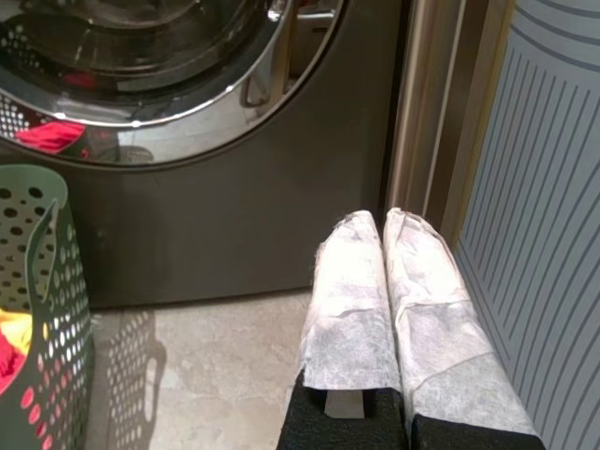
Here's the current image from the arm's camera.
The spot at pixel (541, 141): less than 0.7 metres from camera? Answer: yes
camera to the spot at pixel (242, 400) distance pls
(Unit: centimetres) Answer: 85.9 centimetres
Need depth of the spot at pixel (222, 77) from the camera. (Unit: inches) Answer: 29.0 inches
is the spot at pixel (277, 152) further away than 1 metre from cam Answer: no
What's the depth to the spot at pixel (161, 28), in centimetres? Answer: 69.0 centimetres
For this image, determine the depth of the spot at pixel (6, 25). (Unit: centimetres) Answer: 67.3 centimetres
